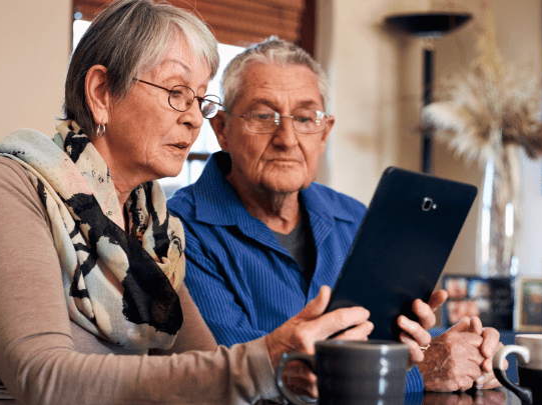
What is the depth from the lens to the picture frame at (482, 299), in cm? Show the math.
Edges: (444, 303), (514, 303)
Real size parallel to the image plane ≈ 26.1 cm
Apparent size = 514 - 444 = 70 px
Focal length ≈ 650 px
Depth = focal length * real size / apparent size = 650 * 26.1 / 70 = 242.4 cm
